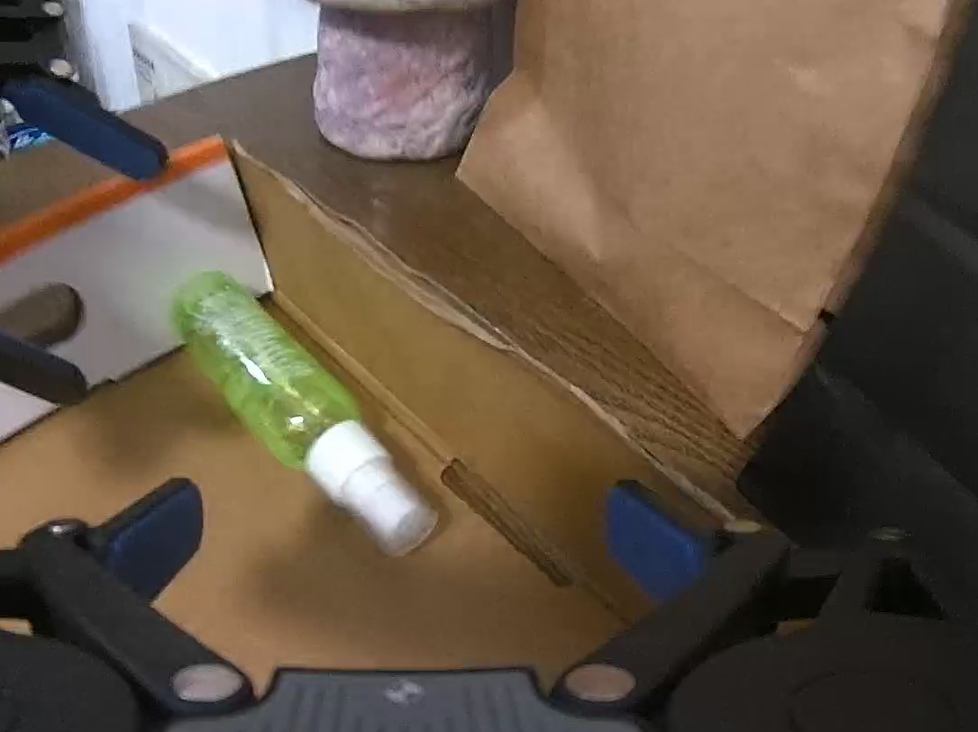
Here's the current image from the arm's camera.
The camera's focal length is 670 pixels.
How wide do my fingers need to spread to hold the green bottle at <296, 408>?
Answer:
0.032 metres
